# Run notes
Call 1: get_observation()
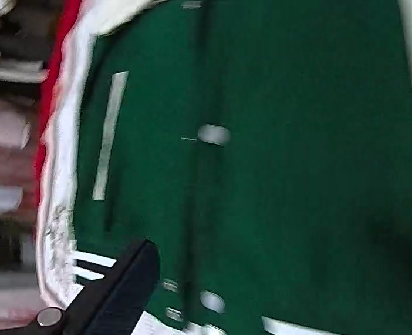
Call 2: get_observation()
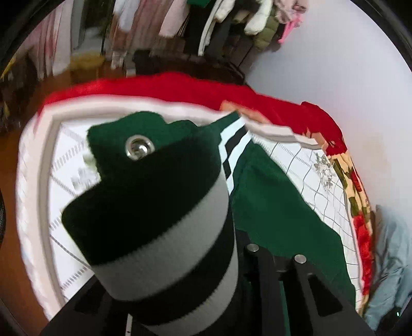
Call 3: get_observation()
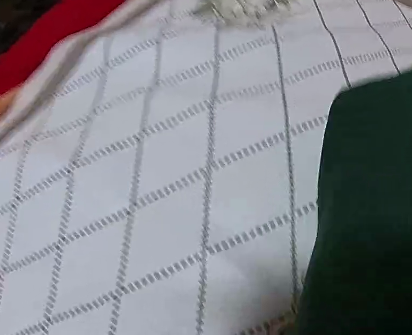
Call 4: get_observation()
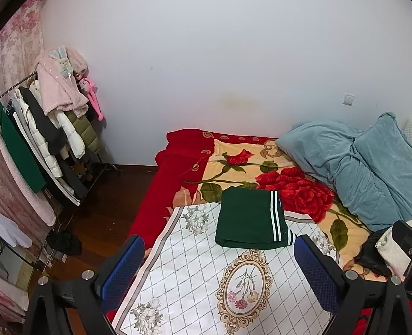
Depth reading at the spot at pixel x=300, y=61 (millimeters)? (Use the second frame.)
approx. 963 mm
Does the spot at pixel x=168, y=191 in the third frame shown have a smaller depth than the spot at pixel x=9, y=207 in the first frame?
yes
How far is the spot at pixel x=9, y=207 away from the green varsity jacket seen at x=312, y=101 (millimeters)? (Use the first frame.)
approx. 1854 mm
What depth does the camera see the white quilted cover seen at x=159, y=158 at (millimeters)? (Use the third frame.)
approx. 278 mm
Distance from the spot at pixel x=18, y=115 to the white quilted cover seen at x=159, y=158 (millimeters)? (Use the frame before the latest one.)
approx. 188 mm
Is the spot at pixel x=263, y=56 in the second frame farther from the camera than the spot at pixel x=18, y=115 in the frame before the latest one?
yes
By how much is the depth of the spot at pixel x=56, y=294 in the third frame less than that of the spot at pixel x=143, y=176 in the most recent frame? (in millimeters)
1597 mm
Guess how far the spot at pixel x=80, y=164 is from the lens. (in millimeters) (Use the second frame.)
approx. 164 mm
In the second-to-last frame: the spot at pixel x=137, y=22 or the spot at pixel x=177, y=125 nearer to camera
the spot at pixel x=177, y=125
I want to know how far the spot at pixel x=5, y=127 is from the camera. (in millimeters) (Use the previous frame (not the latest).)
approx. 318 mm
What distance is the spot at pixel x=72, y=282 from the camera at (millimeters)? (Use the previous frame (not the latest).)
approx. 227 mm
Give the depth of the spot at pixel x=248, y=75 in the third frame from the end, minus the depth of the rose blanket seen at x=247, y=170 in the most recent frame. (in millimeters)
350 mm
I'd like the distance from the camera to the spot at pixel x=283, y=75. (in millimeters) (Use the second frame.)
approx. 1161 mm
